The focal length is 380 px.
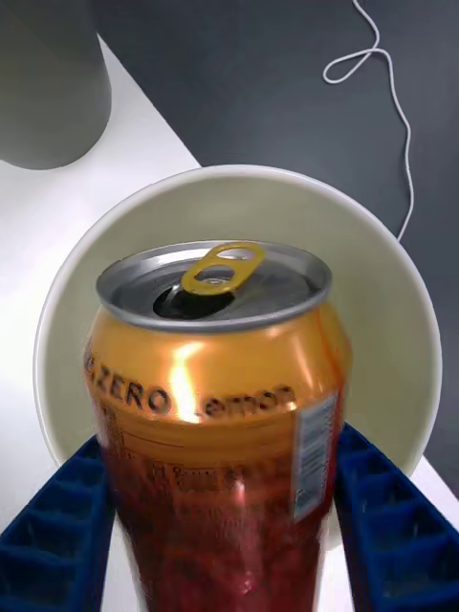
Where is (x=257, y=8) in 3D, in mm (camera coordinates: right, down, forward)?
(93, -875, 1078)

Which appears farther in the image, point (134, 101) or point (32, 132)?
point (134, 101)

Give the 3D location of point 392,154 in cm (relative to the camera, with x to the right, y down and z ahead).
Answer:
(49.9, -46.2, 111.3)

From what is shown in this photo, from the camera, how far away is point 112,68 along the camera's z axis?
0.41m

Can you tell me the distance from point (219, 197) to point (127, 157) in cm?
26.0

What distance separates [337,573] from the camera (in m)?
0.43

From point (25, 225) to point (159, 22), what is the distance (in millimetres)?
969

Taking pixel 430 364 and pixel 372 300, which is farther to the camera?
pixel 372 300

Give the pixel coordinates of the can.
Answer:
(219, 403)

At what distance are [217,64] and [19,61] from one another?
1.02 m

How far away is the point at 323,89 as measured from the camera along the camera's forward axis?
1098 millimetres

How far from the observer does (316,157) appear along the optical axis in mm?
1107

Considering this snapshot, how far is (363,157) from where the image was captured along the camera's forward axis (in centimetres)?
111.2

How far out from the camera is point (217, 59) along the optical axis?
107.7 centimetres

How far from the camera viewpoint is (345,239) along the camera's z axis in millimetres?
211

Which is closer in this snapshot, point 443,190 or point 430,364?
point 430,364

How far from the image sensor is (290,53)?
1.09 meters
